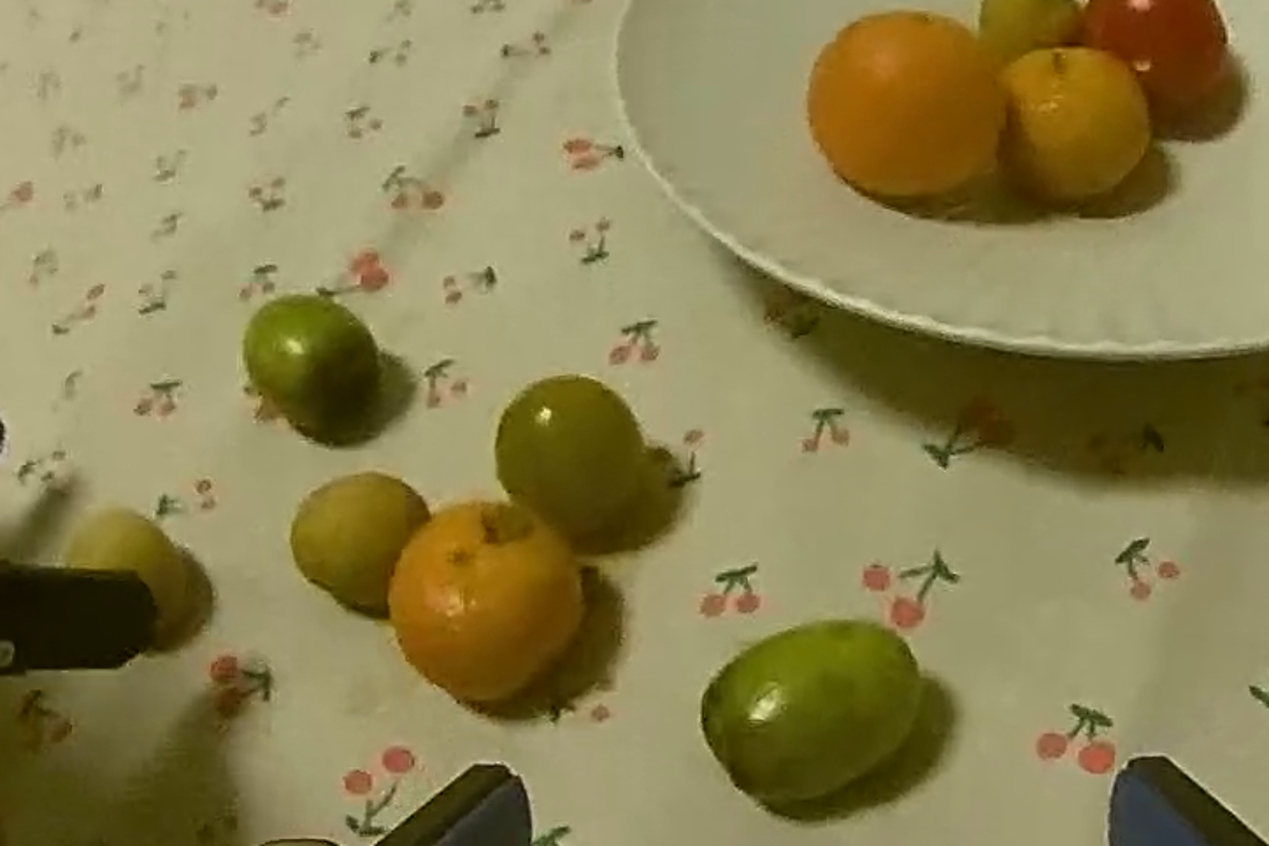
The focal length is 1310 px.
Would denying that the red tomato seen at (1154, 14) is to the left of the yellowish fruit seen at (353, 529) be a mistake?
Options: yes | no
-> no
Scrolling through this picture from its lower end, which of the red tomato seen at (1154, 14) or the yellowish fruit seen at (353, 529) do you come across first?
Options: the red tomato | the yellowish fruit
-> the yellowish fruit
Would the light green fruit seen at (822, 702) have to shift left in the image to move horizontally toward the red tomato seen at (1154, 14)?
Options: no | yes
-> no
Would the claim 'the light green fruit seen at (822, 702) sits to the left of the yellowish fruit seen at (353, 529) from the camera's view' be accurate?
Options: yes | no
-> no
